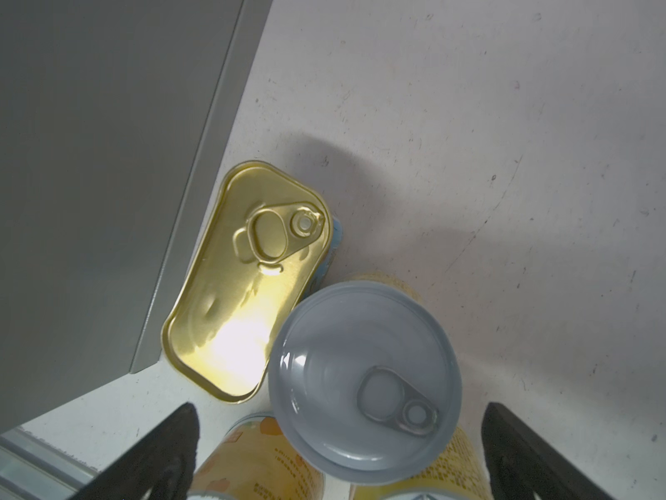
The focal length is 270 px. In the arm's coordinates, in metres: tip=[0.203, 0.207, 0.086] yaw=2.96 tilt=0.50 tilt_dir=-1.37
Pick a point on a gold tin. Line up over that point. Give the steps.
Gold tin: at (248, 281)
Spot straight below the gripper: (343, 403)
Error right in the image ≈ -0.045 m
Error up in the image ≈ 0.044 m
Image right, in the arm's axes = (cos(yaw), sin(yaw)) = (cos(2.96), sin(2.96)) = (-0.984, 0.181)
Image up, in the arm's axes = (-sin(yaw), cos(yaw)) = (-0.181, -0.984)
Move = error right × image right + error up × image up = -0.045 × (-0.984, 0.181) + 0.044 × (-0.181, -0.984) = (0.036, -0.051) m
Target = tip + move = (0.203, 0.207) + (0.036, -0.051) = (0.239, 0.156) m
Distance to move = √(0.036² + (-0.051)²) = 0.062 m
Lined up before moving (within 0.02 m)? 0.062 ≥ 0.02, so no
